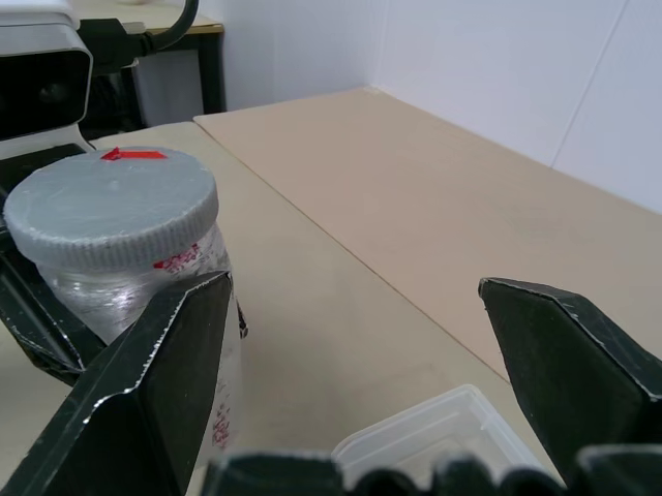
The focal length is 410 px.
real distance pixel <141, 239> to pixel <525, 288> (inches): 3
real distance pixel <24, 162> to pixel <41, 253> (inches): 3
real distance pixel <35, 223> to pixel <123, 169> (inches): 1
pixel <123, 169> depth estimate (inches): 4
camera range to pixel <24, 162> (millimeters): 140
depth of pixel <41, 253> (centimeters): 8
